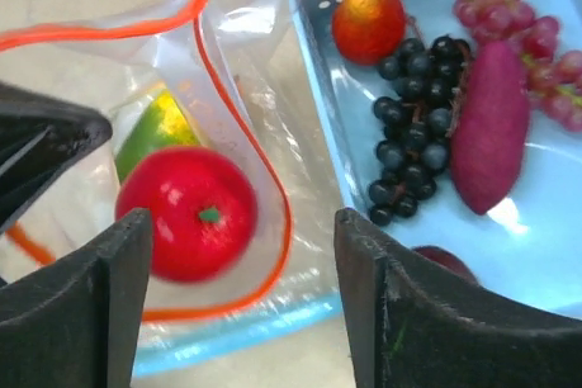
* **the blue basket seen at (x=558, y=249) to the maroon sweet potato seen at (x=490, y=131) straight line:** 100 mm
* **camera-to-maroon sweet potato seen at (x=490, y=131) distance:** 321 mm
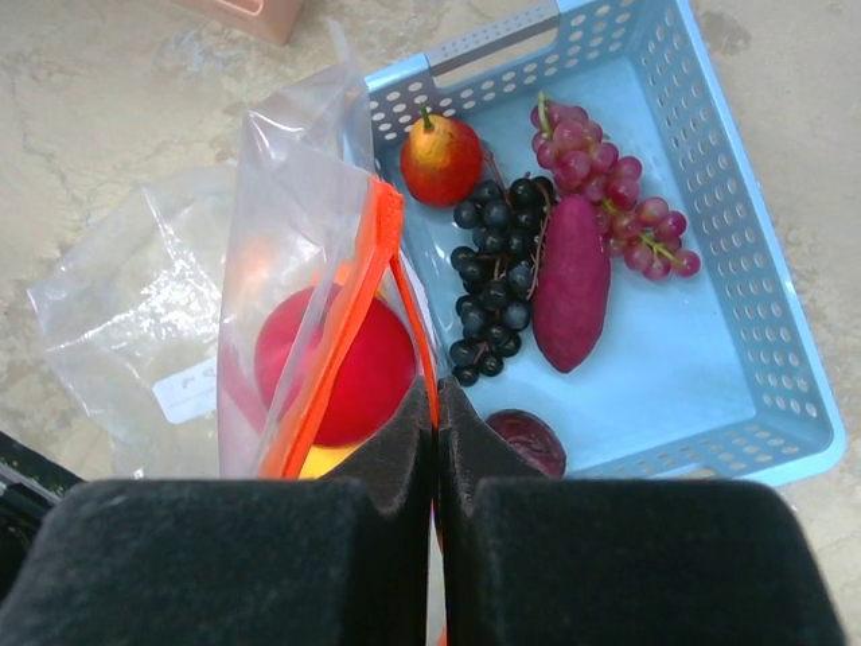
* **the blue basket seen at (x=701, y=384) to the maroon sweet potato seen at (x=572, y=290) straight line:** 123 mm
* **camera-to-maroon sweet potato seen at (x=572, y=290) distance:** 325 mm
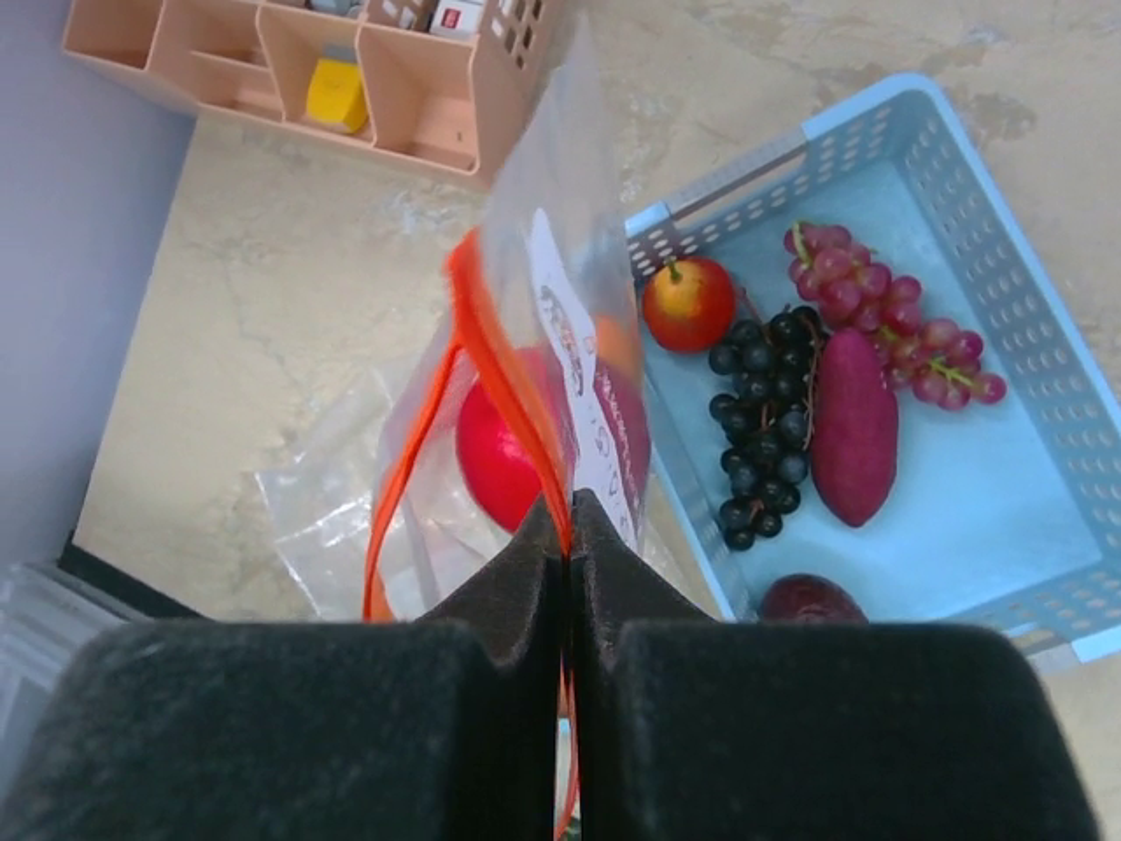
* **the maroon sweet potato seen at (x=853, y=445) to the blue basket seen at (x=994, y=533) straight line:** 110 mm
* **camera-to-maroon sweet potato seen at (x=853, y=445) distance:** 375 mm
